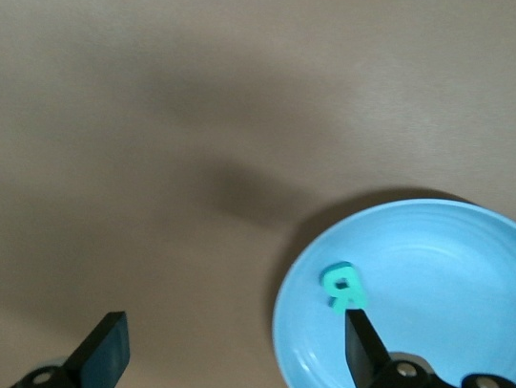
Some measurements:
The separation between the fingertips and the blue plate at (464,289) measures 0.178 m.
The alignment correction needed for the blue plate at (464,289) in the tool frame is 0.153 m to the right and 0.026 m down.
